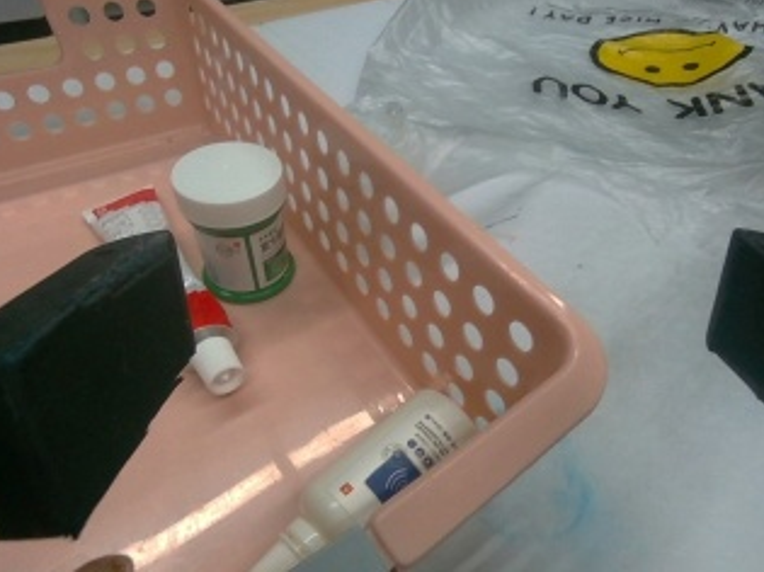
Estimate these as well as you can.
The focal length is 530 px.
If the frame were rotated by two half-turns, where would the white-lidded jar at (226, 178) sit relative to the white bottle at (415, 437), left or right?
left

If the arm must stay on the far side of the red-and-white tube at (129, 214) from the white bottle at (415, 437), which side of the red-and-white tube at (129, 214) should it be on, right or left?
left

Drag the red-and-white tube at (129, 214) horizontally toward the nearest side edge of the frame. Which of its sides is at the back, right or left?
right

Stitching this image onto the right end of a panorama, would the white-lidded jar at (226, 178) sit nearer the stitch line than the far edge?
yes

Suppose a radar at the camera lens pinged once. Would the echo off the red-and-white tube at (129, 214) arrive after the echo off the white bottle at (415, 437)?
yes

